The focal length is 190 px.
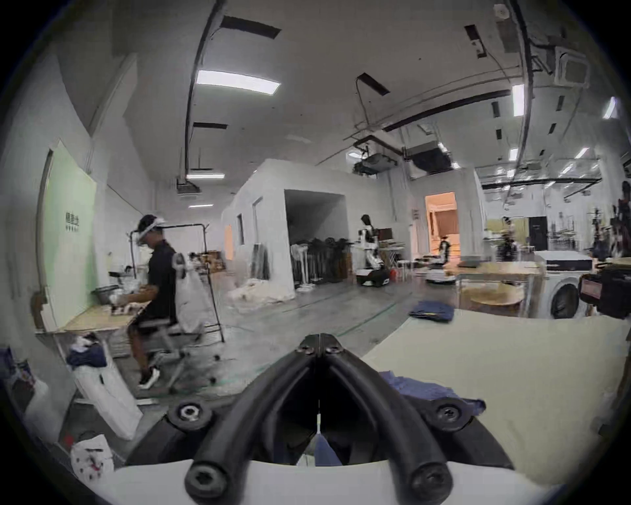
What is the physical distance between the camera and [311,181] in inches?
179.60

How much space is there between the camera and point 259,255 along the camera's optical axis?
13.785 feet

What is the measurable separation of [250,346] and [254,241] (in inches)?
134.96

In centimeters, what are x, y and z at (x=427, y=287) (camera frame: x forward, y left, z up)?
(325.2, -220.7, -67.9)

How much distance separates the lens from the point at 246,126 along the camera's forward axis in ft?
17.276

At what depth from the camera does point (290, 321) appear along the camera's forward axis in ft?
8.348

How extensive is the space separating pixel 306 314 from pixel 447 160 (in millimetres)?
6050

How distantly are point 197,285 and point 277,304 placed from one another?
84.56 inches

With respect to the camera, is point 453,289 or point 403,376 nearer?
point 403,376

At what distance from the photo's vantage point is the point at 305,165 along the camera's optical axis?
4452mm

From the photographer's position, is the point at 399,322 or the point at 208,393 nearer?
the point at 208,393

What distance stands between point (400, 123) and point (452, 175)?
117.41 inches

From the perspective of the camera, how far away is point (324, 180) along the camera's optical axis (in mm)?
4785

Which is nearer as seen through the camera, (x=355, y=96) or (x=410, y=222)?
(x=355, y=96)

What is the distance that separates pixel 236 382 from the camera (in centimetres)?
123.9

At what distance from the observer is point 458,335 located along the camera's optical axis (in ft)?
2.348

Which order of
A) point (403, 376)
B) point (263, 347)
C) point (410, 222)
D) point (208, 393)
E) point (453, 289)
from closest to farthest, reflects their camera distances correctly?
1. point (403, 376)
2. point (208, 393)
3. point (263, 347)
4. point (453, 289)
5. point (410, 222)

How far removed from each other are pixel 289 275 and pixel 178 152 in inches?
261.71

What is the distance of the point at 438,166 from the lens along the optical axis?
15.323 ft

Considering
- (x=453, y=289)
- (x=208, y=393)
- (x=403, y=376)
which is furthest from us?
(x=453, y=289)

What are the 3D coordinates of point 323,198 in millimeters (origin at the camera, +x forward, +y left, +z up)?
(5372, -228, 1607)

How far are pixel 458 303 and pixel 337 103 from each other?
605.4 centimetres

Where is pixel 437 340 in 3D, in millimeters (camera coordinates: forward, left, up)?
(729, -595, -428)
